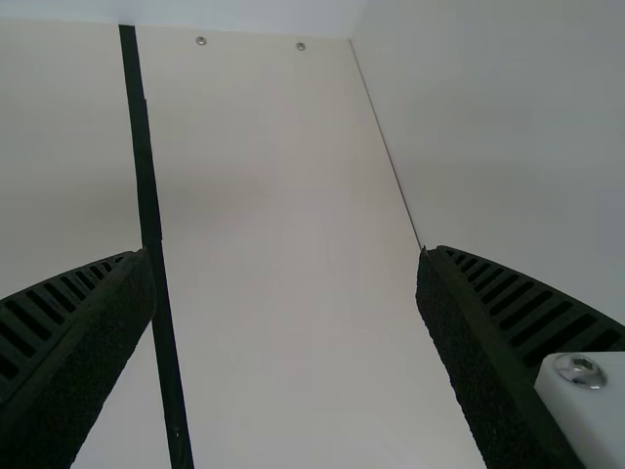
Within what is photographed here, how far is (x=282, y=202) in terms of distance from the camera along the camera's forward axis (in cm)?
45.4

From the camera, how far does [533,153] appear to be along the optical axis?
1.091ft

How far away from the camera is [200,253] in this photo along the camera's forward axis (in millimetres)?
403

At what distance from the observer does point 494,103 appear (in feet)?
1.191

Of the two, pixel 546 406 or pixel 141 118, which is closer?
pixel 546 406

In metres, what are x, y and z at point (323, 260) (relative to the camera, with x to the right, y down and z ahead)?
(0.012, 0.030, 0.443)

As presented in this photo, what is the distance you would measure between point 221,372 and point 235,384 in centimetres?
1.8

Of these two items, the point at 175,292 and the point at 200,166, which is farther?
the point at 200,166

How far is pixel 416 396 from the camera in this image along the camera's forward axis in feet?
1.366

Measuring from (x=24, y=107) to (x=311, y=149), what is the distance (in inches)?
12.52

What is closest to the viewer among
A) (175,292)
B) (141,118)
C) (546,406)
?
(546,406)

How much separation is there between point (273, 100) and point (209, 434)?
0.394m

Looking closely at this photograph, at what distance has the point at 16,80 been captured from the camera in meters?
0.412

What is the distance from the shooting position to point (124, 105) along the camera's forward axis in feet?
1.438

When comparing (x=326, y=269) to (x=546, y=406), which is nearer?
(x=546, y=406)

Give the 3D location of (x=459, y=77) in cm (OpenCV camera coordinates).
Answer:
(15.3, -16.3, 39.8)

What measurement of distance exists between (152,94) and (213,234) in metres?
0.192

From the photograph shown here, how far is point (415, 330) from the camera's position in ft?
1.460

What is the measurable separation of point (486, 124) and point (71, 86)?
450 millimetres

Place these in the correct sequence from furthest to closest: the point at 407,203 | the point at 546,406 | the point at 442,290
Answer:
the point at 407,203 → the point at 442,290 → the point at 546,406

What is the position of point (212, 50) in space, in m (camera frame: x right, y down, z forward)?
(-0.134, -0.243, 0.505)

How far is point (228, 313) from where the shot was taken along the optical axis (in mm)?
389

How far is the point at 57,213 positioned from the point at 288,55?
36.0 centimetres
